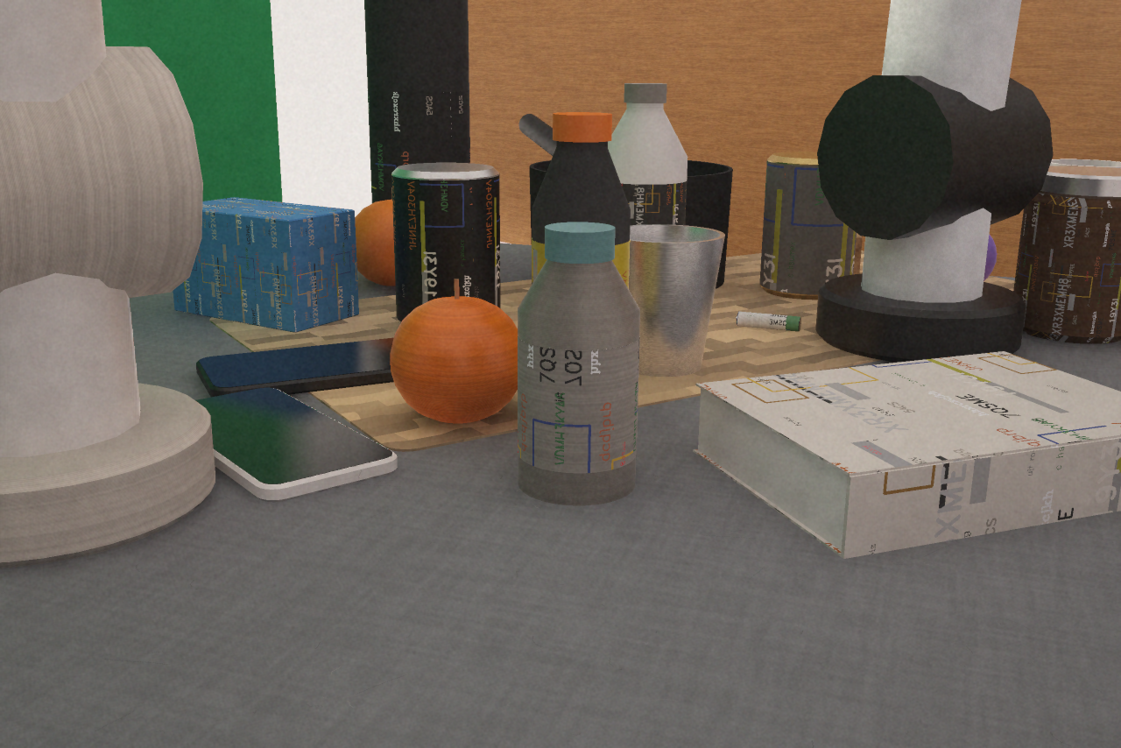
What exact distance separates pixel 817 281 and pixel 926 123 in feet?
0.738

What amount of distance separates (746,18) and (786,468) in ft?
14.893

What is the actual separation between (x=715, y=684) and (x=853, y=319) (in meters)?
0.414

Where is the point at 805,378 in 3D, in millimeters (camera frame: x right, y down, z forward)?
(120, 2, 544)

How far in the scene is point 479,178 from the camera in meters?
0.738

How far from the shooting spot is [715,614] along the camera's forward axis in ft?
1.267

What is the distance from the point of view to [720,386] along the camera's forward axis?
0.529 m

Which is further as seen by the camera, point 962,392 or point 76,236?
point 962,392

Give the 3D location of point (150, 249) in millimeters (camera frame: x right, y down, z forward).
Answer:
(-162, -49, 437)

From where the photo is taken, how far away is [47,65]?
40.2 centimetres

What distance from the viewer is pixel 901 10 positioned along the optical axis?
679 millimetres

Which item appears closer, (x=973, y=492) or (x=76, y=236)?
(x=76, y=236)

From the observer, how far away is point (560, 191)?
0.551m

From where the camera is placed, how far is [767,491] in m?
0.483

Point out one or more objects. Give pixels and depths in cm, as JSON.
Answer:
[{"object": "box", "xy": [273, 264], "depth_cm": 75.6}]

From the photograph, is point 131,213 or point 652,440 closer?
point 131,213

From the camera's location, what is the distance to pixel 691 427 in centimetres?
57.9

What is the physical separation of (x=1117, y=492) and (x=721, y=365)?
0.862 ft
